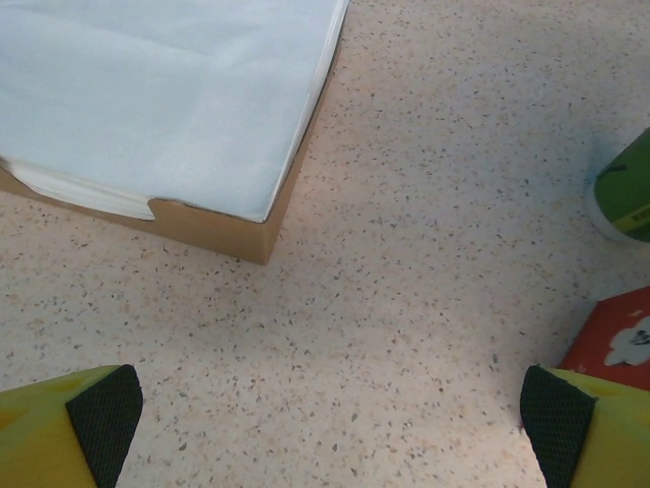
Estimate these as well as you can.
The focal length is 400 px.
Question: Is point 304,337 or is point 499,192 the farther one from the camera?
Answer: point 499,192

Question: Looking at this photo, what's the depth of point 198,156 (millimetres)?
Answer: 207

Question: From this vantage point, how far off is point 648,110 (millimetres)?
Answer: 353

Question: Find the distance between point 499,192 and point 264,448. Report lengths in millimetres.
Answer: 235

Question: Determine whether point 264,448 is positioned farther from the camera than point 48,231.
Answer: no

Question: What distance separates point 131,422 from the camera (millimetres)?
Answer: 91

Question: Estimate how far point 198,156 lies from point 48,231 in the physical scene. Report lengths in millimetres.
Answer: 117

Question: How far apart are point 131,422 and point 304,337 in real space, point to point (millimetres)?
Answer: 148

